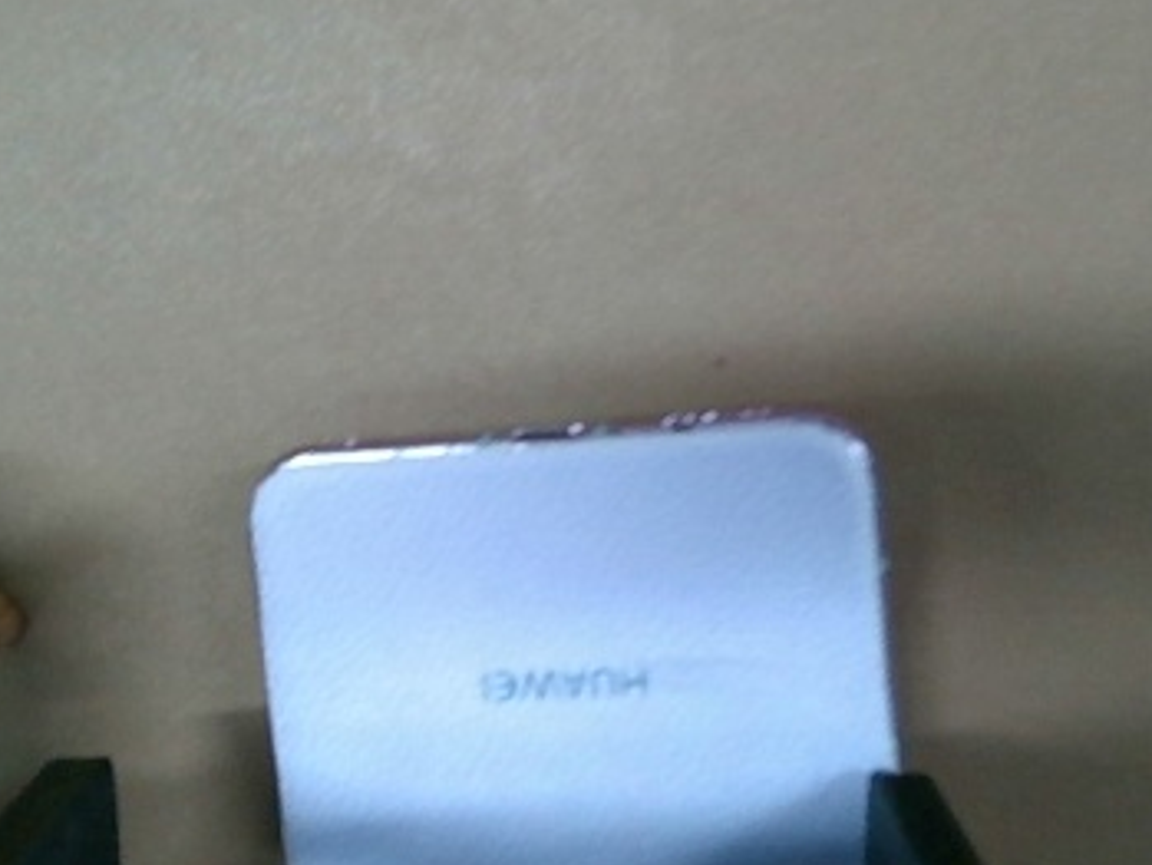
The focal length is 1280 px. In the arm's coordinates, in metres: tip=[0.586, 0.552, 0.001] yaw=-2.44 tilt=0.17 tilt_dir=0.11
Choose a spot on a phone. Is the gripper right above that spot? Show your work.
Phone: at (576, 661)
Going straight down, the gripper lands at: (505, 800)
Gap right in the image ≈ 0.012 m
Gap up in the image ≈ 0.023 m
Image right, in the arm's axes = (cos(yaw), sin(yaw)) = (cos(-2.44), sin(-2.44)) = (-0.764, -0.645)
Image up, in the arm's axes = (-sin(yaw), cos(yaw)) = (0.645, -0.764)
Move = gap right · image right + gap up · image up = 0.012 · (-0.764, -0.645) + 0.023 · (0.645, -0.764) = (0.006, -0.025) m
Target = tip + move = (0.586, 0.552) + (0.006, -0.025) = (0.592, 0.527) m
Distance to move = √(0.006² + (-0.025)²) = 0.026 m
Lined up (within 0.02 m)? 0.026 ≥ 0.02, so no
